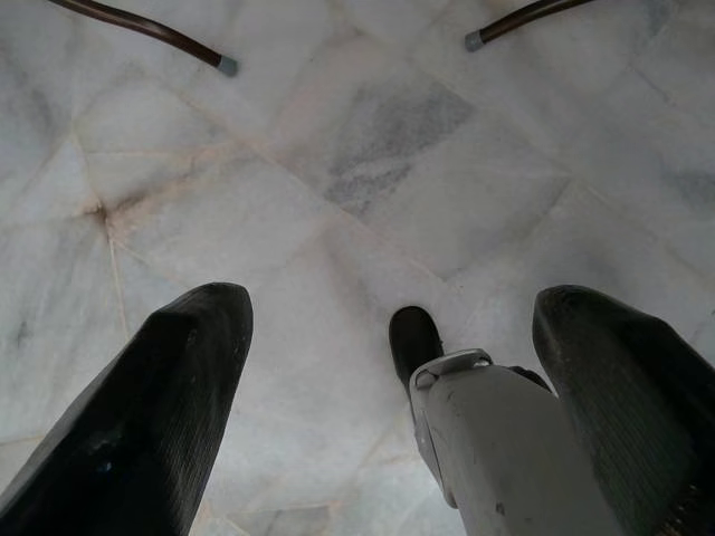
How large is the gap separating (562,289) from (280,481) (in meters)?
0.654

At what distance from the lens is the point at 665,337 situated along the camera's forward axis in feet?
0.239

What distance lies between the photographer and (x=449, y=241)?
26.62 inches

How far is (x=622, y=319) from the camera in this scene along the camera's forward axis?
0.261 feet

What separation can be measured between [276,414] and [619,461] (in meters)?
0.639

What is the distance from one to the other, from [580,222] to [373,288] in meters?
0.325

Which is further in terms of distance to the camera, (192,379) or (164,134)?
(164,134)

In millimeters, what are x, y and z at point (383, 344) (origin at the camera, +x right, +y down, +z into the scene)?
(30, 107, 666)

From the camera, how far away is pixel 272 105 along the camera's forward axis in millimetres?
698

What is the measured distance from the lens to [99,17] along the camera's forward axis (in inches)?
23.55

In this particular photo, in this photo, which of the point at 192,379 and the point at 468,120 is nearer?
the point at 192,379

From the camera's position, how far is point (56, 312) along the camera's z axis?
690 mm

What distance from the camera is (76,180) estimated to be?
702 millimetres

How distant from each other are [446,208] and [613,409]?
62.4 cm

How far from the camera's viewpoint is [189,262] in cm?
68.6

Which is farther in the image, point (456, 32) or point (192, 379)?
point (456, 32)

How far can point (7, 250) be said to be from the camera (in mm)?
698

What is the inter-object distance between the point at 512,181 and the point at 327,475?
0.510 metres

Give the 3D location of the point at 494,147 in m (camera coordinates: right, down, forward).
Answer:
(0.198, -0.187, 0.686)

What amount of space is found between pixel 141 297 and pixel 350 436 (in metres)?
0.377

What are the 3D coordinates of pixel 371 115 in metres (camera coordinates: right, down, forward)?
(0.012, -0.239, 0.693)
